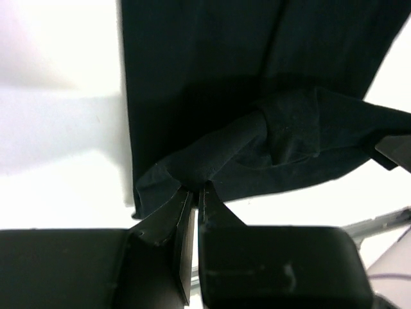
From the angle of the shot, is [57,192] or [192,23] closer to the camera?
[192,23]

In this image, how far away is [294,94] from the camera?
188mm

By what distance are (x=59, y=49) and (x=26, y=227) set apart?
142 millimetres

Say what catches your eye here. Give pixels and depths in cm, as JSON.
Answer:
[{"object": "pinched cloth", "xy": [212, 164], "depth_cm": 14.9}]

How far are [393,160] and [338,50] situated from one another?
0.314 feet

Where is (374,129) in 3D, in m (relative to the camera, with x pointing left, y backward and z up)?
(-0.131, -0.196, 0.023)

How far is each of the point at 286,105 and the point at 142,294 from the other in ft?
0.56

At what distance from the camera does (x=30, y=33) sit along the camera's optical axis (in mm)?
124

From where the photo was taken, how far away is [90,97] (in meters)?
0.15

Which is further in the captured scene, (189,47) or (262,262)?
(189,47)

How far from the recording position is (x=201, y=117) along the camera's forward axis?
184mm

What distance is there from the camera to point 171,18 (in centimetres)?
13.7

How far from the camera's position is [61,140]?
0.16 meters

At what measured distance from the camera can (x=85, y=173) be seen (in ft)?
0.61

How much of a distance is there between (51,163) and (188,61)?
0.12 metres

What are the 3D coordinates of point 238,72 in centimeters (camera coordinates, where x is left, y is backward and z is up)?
(-2.2, -17.3, 5.9)

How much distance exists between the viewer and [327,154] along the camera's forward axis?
221 mm

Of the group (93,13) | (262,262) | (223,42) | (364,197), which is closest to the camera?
(262,262)
